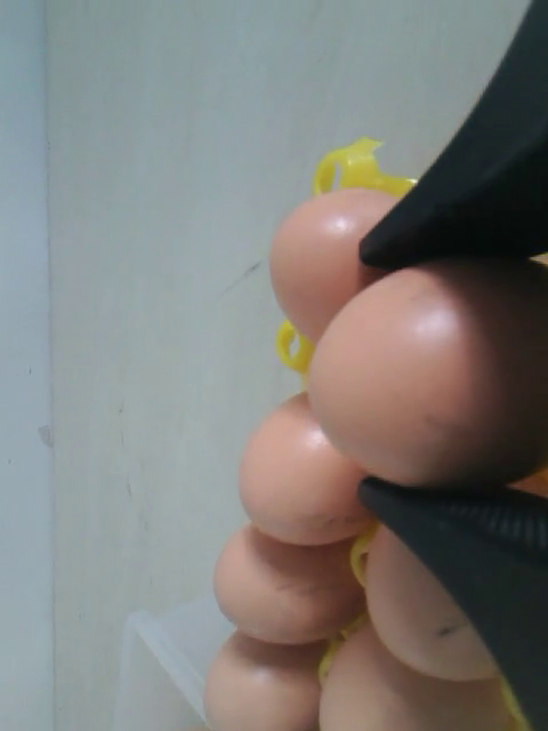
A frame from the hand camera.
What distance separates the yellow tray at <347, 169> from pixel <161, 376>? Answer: 189 mm
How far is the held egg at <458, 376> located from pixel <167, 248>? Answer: 228 mm
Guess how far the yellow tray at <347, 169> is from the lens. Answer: 151 mm
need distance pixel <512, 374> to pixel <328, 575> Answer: 102 mm
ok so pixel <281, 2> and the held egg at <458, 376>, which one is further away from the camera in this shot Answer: pixel <281, 2>
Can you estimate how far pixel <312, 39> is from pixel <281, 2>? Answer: 22 mm
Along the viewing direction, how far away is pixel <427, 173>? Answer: 90 mm
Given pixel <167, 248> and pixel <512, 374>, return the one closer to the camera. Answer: pixel <512, 374>
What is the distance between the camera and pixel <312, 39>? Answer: 203 mm
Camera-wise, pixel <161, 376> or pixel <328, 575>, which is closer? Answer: pixel <328, 575>
